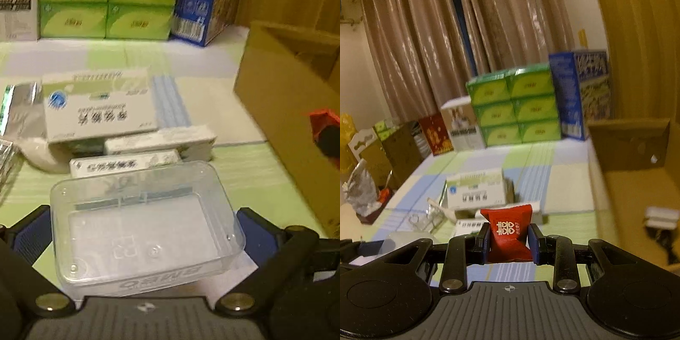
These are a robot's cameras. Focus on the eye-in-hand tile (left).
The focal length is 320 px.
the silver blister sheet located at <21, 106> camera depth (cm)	33.5
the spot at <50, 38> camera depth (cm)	55.5
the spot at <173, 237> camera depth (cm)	13.5
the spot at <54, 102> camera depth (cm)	30.2
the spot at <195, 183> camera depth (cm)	15.3
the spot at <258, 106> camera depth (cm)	45.0
